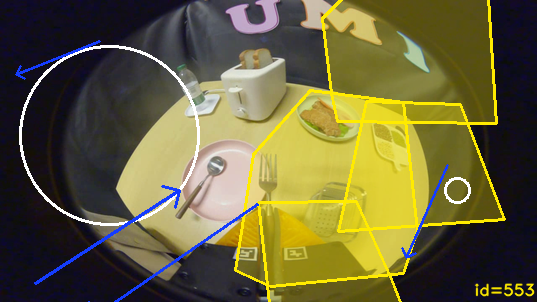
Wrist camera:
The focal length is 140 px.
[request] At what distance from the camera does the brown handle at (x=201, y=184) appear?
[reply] 27.5cm.
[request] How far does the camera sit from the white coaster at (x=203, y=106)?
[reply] 45.5cm.
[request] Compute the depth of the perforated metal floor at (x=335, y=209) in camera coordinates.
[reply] 24.5cm.
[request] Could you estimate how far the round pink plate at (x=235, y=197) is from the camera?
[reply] 28.0cm.
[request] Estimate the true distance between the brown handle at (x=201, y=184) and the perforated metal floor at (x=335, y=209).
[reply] 29.7cm.
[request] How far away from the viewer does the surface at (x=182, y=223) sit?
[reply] 25.3cm.
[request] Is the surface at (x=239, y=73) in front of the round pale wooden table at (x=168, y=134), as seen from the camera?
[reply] Yes.
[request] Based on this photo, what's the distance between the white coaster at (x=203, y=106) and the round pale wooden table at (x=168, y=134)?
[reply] 19.0cm.
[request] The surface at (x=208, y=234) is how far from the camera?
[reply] 24.0cm.
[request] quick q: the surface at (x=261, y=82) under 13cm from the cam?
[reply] No.
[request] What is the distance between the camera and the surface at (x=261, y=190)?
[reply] 27.4cm.
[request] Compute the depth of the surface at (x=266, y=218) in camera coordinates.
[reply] 11.6cm.
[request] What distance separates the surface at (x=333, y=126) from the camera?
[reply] 31.0cm.
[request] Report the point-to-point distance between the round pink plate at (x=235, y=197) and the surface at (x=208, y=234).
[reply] 12.8cm.
